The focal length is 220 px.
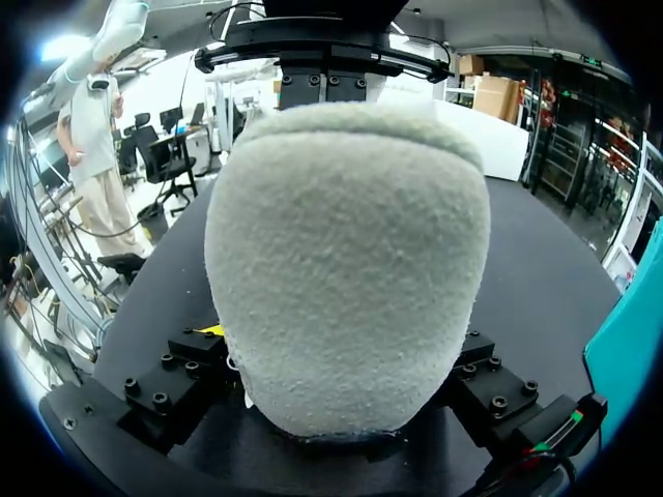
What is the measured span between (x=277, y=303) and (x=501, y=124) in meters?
0.541

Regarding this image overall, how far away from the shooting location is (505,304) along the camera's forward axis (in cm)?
13.4

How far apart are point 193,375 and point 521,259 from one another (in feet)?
0.947

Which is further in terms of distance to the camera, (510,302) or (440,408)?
(510,302)

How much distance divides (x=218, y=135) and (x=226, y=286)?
229.8 centimetres

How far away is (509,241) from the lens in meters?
0.204

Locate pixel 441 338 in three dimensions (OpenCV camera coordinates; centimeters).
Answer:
(2.9, 2.5, 4.9)

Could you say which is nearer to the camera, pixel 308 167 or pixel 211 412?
pixel 308 167

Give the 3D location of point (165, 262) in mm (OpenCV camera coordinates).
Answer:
(-165, 18, 169)

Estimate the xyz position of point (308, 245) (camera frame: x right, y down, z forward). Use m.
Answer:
(-0.005, 0.000, 0.043)

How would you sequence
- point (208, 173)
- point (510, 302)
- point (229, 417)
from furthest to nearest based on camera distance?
point (208, 173), point (510, 302), point (229, 417)

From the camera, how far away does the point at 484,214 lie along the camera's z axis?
0.137ft

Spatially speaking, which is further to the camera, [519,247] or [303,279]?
[519,247]

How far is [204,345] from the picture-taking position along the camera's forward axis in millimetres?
65

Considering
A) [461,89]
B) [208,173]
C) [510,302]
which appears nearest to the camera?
[510,302]

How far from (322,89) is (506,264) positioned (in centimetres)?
22.4

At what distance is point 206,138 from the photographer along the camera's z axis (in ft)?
6.412

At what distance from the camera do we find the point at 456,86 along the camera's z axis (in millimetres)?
3379

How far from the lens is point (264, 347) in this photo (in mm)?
51

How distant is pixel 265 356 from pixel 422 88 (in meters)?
5.097

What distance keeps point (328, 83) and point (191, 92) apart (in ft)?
15.717

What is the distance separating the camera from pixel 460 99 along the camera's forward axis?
3.300 meters

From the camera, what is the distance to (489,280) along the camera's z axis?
0.157m
